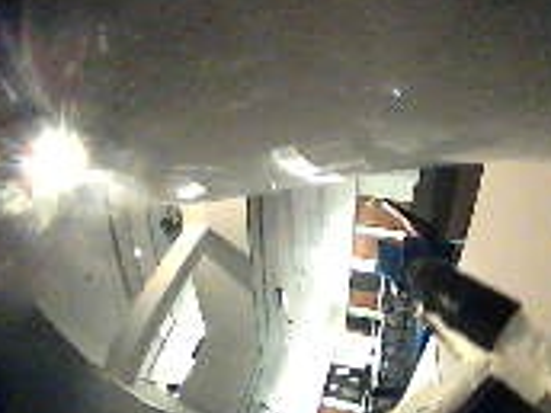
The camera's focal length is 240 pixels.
Depth reading at the spot at pixel x=216, y=254? Report lengths in cm. Digits only.
411
Depth reading at the spot at pixel x=277, y=241? Report lengths in cm. Digits only.
456
Depth reading at the spot at pixel x=257, y=273? Report lengths in cm. Digits only.
402
Depth reading at the spot at pixel x=286, y=286? Report lengths in cm. Digits only.
485
Depth reading at the spot at pixel x=171, y=286? Report lengths in cm. Digits only.
338
Depth reading at the spot at pixel x=248, y=324? Report lengths in cm. Digits only.
384
Say how far the spot at pixel x=216, y=254 is from the spot at pixel x=171, y=286. Report lengths in cm. Digits only.
96
How far is it from the spot at pixel x=203, y=305 over to the spot at pixel x=286, y=286? Report lengths in cm. Digits only.
170
